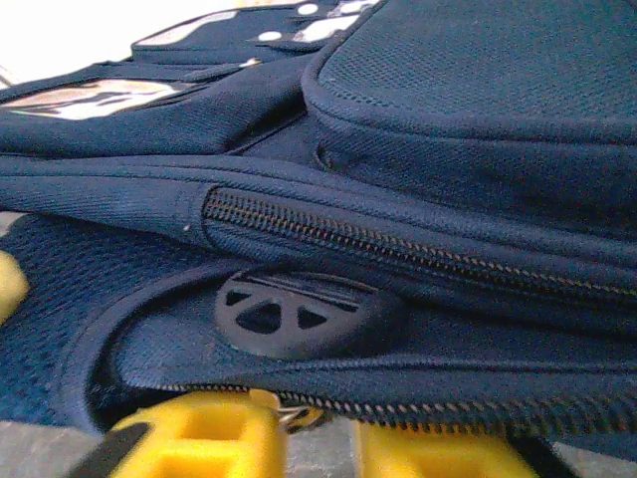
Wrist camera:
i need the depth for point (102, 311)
It's 9.1 centimeters away.
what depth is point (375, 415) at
The camera is 6.0 centimeters from point (375, 415).
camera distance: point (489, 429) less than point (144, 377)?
Yes
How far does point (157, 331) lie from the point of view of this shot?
I'd say 8.6 centimeters.
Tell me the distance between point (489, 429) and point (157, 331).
Approximately 6.8 centimeters.
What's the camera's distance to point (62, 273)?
The depth is 10.1 centimeters.
